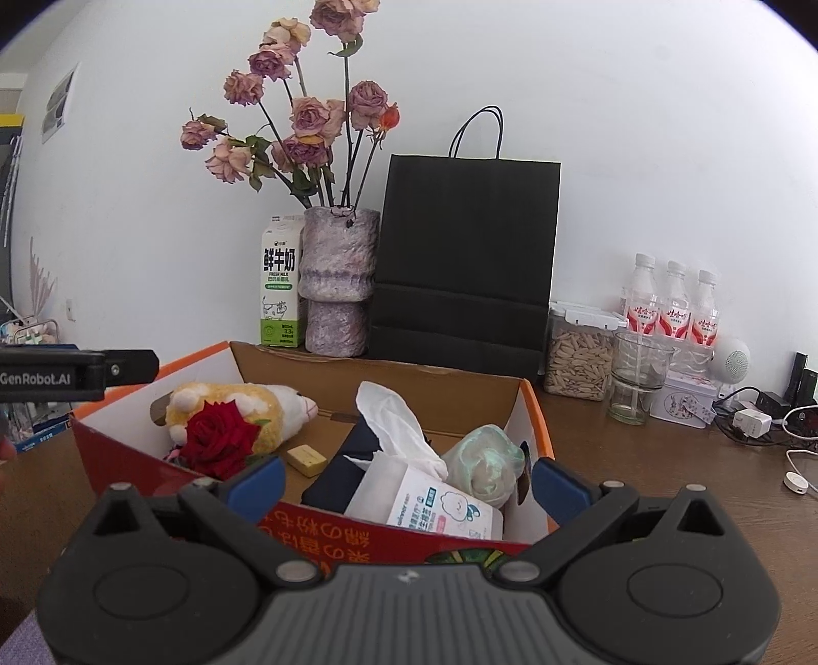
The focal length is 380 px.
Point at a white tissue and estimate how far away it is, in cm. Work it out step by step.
Location: (399, 433)
Opposite edges: (365, 381), (424, 472)
Span in the image = √((424 - 365)² + (472 - 381)²) = 108 px
True span ≈ 6.5 cm
Distance from the camera = focal length · true span / span in the image = 380 · 6.5 / 108 = 22.9 cm
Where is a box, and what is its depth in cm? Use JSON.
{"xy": [333, 541], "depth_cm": 16.2}
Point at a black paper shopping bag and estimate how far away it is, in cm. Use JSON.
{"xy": [467, 229], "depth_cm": 49.8}
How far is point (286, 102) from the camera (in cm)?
61.1
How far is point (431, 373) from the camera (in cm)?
36.8
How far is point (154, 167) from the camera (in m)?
0.754
